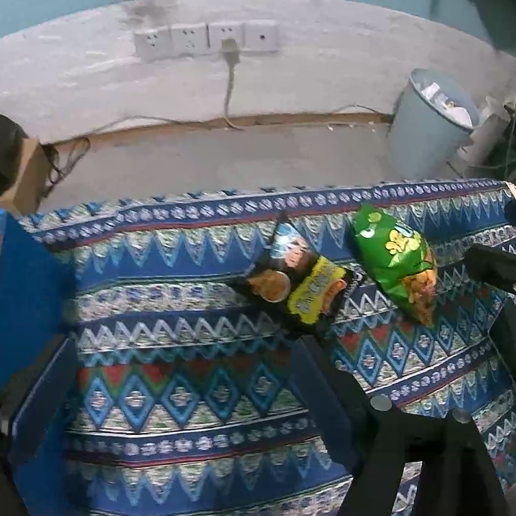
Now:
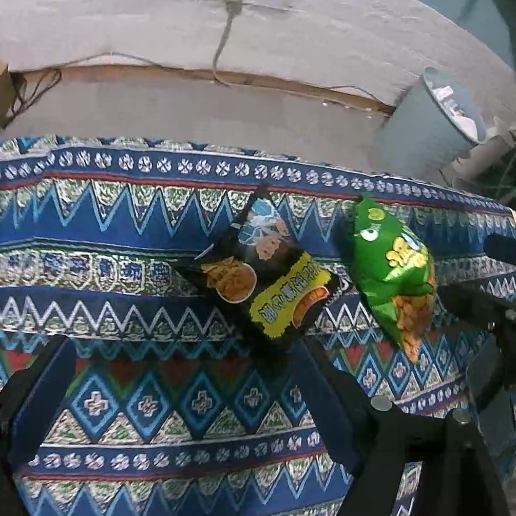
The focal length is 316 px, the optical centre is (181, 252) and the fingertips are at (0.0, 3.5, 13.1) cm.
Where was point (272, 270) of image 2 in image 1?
[300, 274]
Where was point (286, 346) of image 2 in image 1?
[321, 332]
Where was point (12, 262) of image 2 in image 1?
[100, 299]
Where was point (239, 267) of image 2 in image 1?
[275, 275]
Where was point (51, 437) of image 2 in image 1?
[146, 428]
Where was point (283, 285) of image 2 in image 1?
[310, 283]
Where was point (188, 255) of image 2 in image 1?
[237, 275]
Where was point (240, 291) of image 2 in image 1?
[278, 292]
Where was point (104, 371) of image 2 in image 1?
[185, 370]
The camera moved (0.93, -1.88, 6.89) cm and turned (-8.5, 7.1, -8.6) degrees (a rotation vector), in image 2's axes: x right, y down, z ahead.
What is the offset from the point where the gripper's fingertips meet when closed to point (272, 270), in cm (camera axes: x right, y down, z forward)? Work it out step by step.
Match in image 1: (300, 274)
Lens distortion: small
With the camera's turn undone = (300, 274) rotated by (8.5, -7.1, 8.6) degrees = (256, 241)
Disparity in y = 241 - 270 = -29 px
Pixels from centre = 241 - 252 = -11 px
Depth = (focal length · move down - pixels from centre · move ahead) / disparity = (316 · (-1.88) - (-11) · 6.89) / (-29) = (-594.08 - (-75.79)) / (-29) = -518.29 / (-29) = 17.9 cm
Right of the camera ≈ 5.3 cm
Down from the camera ≈ 1.1 cm
From the fingertips = (right, down, depth) - fingertips = (5.3, 1.1, 17.9) - (0.0, 3.5, 13.1) = (5.3, -2.4, 4.8) cm
Between the fingers? no
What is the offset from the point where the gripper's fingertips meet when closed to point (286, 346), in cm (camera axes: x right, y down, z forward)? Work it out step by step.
Match in image 1: (321, 332)
Lens distortion: too large to triangulate
Depth by eye ≈ 18.9 cm
Right of the camera ≈ 6.7 cm
Down from the camera ≈ 6.0 cm
From the fingertips = (right, down, depth) - fingertips = (6.7, 6.0, 18.9) - (0.0, 3.5, 13.1) = (6.7, 2.5, 5.8) cm
Between the fingers? no
